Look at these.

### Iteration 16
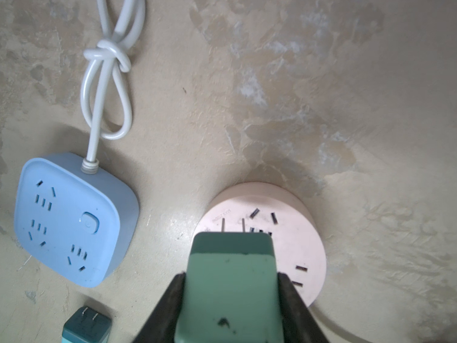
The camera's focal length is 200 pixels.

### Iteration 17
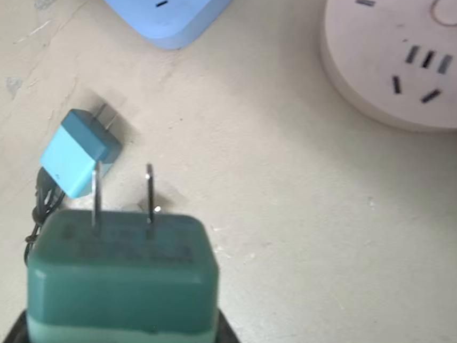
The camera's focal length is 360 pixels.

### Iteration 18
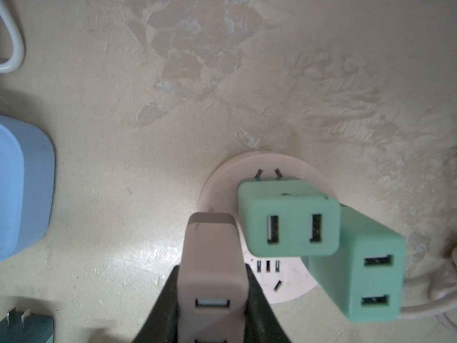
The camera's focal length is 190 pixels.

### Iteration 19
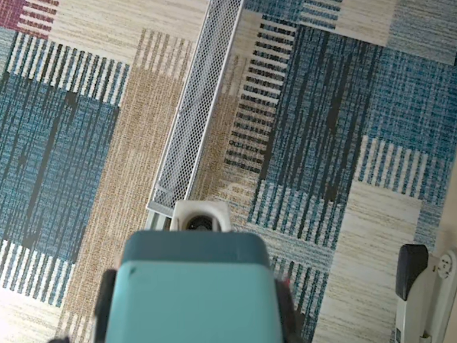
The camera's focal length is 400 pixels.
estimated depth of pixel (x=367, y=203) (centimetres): 67.8
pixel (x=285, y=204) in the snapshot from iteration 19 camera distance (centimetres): 67.3
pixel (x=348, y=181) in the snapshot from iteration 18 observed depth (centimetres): 16.4
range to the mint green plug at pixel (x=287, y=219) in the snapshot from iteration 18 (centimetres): 8.6
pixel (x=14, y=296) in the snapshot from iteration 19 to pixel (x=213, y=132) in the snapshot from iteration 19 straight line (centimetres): 41.6
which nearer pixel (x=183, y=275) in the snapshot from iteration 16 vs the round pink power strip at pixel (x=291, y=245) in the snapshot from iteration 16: pixel (x=183, y=275) in the snapshot from iteration 16
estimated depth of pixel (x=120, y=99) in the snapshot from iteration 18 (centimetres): 14.2
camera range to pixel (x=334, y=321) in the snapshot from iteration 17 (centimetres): 23.8
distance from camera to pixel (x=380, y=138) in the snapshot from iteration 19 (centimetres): 67.8
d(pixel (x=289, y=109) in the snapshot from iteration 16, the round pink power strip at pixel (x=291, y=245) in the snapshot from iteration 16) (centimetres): 9.1
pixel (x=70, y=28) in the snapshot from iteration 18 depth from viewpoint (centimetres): 13.2
